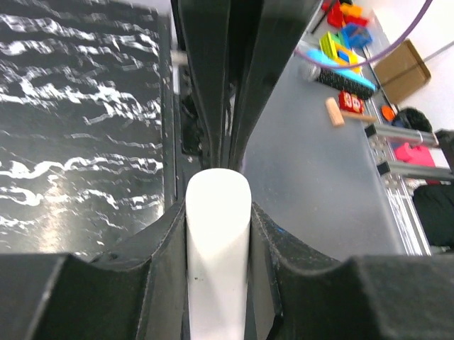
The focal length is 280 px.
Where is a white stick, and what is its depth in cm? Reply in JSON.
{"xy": [218, 193], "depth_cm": 11.7}
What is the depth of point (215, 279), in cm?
12.2
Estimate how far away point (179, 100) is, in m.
0.534
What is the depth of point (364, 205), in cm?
61.1
